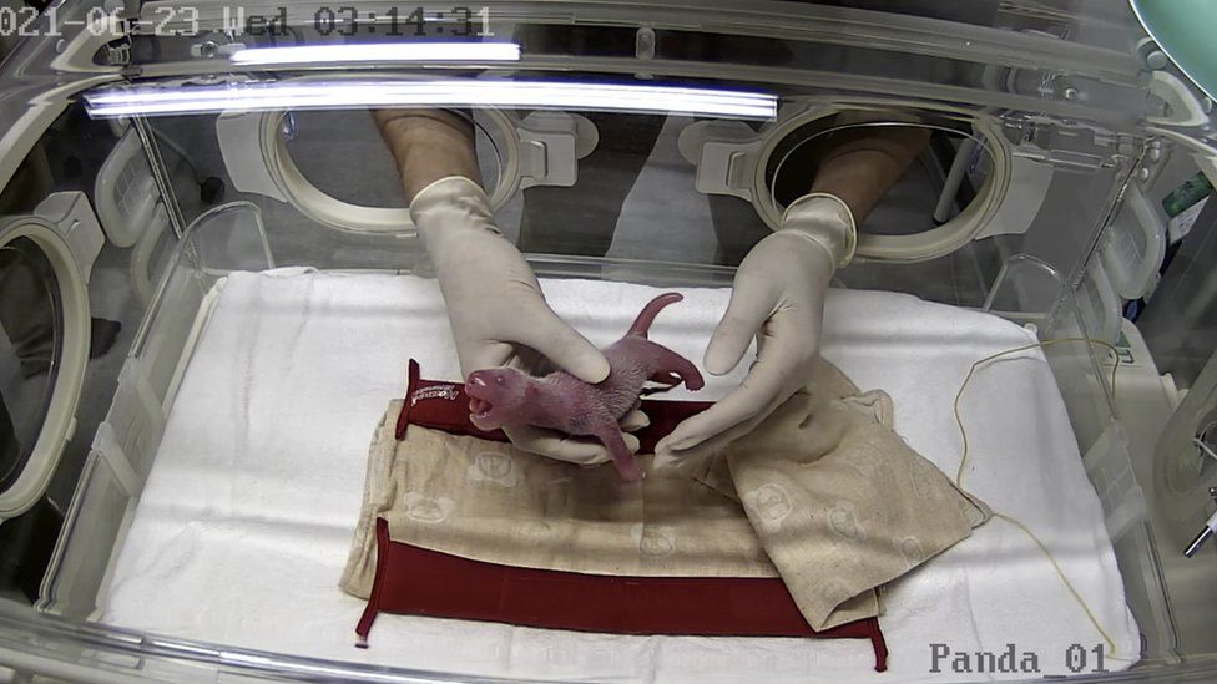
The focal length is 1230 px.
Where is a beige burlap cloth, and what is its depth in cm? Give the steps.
Pixel: (685, 516)
Opposite edges: (365, 506), (989, 511)
Size in pixels = √((989 − 365)² + (511 − 506)²) = 624 px
True size ≈ 41.2 cm
Distance = focal length × true size / size in pixels = 1230 × 41.2 / 624 = 81.2 cm
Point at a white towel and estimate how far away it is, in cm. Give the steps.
Pixel: (344, 366)
Opposite edges: (157, 471), (1100, 516)
Size in pixels = √((1100 − 157)² + (516 − 471)²) = 944 px
True size ≈ 65.5 cm
Distance = focal length × true size / size in pixels = 1230 × 65.5 / 944 = 85.3 cm
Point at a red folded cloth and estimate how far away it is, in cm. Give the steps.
Pixel: (572, 588)
Opposite edges: (378, 521), (883, 644)
Size in pixels = √((883 − 378)² + (644 − 521)²) = 520 px
True size ≈ 32.9 cm
Distance = focal length × true size / size in pixels = 1230 × 32.9 / 520 = 77.8 cm
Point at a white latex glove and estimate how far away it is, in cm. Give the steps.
Pixel: (503, 308)
Opposite edges: (428, 186), (600, 462)
Size in pixels = √((600 − 428)² + (462 − 186)²) = 325 px
True size ≈ 21.2 cm
Distance = focal length × true size / size in pixels = 1230 × 21.2 / 325 = 80.2 cm
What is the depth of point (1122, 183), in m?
0.884
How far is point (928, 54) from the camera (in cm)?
85.3
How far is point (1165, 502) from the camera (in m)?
0.832
